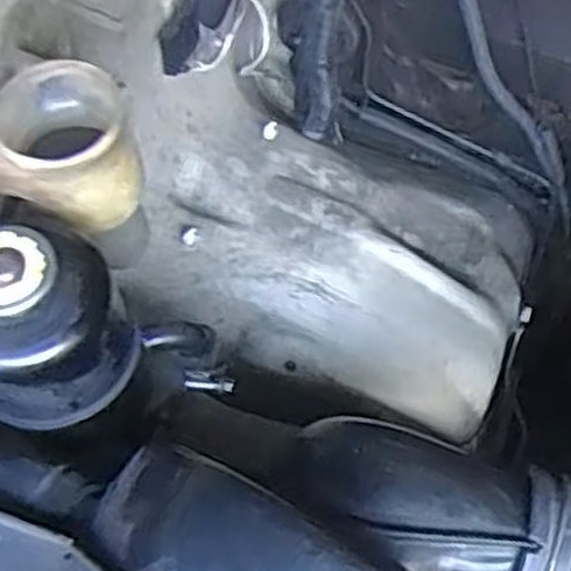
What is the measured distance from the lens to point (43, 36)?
1.416ft

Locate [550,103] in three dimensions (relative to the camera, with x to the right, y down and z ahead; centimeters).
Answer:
(21.0, -14.4, 71.2)

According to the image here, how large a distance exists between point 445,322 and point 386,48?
23.3 cm

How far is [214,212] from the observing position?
60.2cm

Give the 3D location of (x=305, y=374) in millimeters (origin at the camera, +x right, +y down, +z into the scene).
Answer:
(13, 55, 555)

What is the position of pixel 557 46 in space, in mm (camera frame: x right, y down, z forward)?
(196, -173, 649)

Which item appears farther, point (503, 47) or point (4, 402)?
point (503, 47)

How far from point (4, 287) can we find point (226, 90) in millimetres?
372

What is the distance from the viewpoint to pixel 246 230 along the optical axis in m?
0.599

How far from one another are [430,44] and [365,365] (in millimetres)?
275

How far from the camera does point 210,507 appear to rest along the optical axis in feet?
1.035

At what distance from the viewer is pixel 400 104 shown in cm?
77.3

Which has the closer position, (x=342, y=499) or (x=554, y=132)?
(x=342, y=499)

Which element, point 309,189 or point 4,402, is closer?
point 4,402

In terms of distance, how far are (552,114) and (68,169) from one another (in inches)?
18.47

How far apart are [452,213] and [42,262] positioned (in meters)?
0.438

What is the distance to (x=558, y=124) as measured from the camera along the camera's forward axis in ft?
2.377

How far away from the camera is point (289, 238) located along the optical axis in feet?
1.990

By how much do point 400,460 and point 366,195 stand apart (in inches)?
13.30

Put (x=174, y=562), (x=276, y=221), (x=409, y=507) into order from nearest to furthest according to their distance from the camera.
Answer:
1. (x=174, y=562)
2. (x=409, y=507)
3. (x=276, y=221)

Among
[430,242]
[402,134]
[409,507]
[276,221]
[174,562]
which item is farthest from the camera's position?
[402,134]

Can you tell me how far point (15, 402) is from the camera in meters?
0.370

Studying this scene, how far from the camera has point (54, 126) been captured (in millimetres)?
411
